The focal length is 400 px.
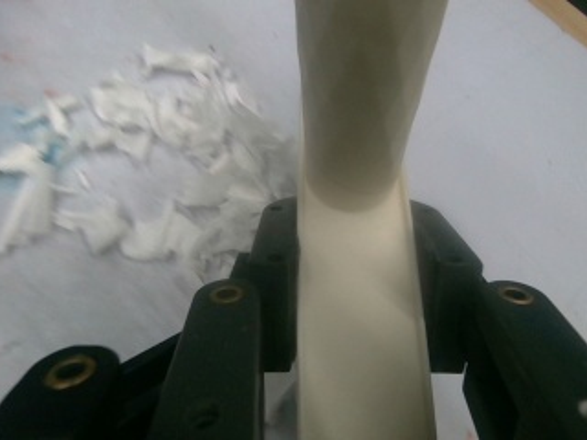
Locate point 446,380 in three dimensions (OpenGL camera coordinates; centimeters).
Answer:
(6.4, -6.7, -16.2)

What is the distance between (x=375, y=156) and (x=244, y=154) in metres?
0.113

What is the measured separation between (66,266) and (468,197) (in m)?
0.191

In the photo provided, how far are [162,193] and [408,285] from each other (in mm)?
124

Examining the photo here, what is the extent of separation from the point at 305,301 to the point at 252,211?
0.325 feet

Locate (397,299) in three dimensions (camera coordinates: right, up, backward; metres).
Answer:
(0.022, -0.017, -0.082)

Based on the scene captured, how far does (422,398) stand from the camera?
0.234 feet

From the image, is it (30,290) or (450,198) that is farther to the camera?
(450,198)

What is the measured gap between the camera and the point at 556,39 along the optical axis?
0.307 m

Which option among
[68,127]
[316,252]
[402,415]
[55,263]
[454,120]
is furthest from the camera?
[454,120]

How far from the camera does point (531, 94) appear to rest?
26.6 cm

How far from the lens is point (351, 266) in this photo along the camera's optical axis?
8.8 centimetres

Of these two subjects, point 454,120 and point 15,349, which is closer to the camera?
point 15,349

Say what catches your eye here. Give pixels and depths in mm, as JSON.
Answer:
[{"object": "brush", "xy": [364, 266], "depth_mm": 88}]

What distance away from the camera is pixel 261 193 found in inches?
7.24

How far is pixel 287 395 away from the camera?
137 mm

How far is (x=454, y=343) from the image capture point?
0.263 feet

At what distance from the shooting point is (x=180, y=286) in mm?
158
